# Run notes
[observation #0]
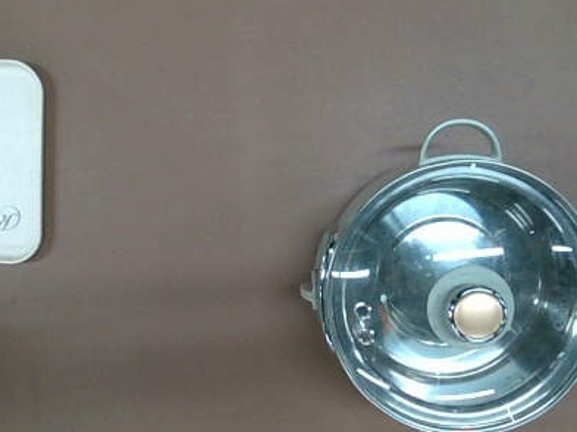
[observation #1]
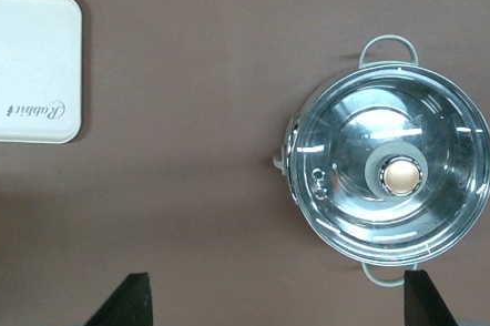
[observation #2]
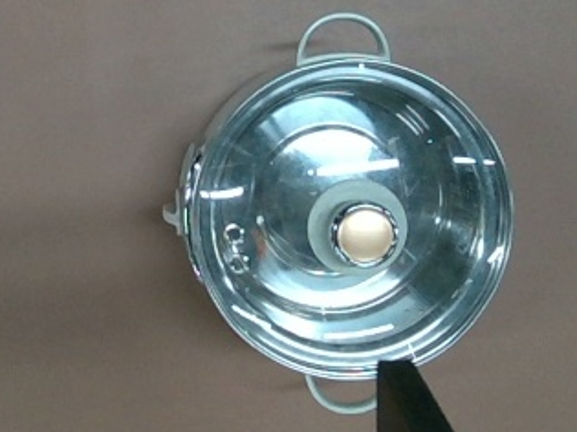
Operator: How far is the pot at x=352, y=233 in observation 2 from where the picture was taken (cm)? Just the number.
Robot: 48.7
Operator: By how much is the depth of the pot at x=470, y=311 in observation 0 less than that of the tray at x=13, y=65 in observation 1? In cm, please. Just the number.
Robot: 18.0
